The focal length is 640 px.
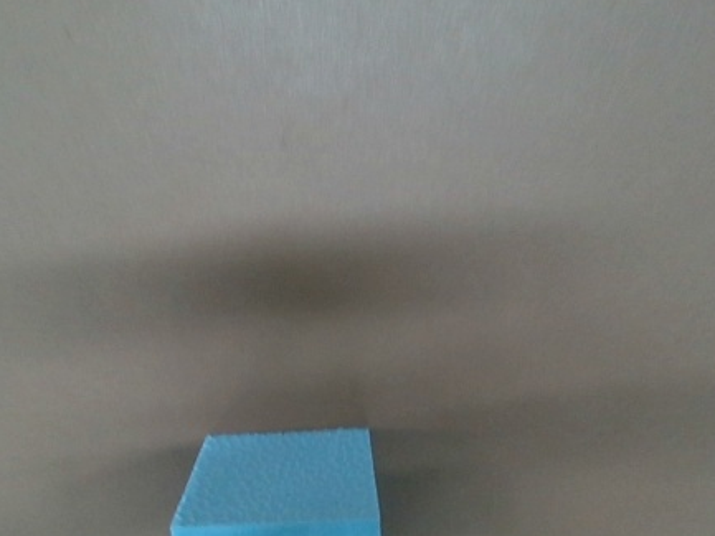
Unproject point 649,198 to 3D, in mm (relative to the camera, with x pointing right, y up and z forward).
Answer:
(88, 21, 202)

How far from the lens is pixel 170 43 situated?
7.33 inches

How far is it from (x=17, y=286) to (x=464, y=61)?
15.4 centimetres

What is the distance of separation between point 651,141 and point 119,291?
0.554 feet

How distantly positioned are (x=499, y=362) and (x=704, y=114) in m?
0.094

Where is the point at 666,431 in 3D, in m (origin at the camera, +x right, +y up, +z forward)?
(0.105, -0.056, 0.219)

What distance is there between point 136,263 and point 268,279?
42 millimetres

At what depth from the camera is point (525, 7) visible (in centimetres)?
18.9

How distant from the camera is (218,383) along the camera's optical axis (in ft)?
0.686

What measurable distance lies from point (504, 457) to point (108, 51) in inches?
7.10

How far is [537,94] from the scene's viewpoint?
19.4cm

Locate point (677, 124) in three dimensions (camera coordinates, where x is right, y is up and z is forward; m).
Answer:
(0.094, 0.042, 0.198)

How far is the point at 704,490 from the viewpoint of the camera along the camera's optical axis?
0.225 metres

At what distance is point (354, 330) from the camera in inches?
8.15

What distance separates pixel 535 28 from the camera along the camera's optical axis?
0.190 meters

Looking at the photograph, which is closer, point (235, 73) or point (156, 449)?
point (235, 73)

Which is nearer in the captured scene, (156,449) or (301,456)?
(301,456)

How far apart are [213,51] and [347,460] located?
4.96 inches

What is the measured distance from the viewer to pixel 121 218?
196mm

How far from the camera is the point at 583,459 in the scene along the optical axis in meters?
0.221
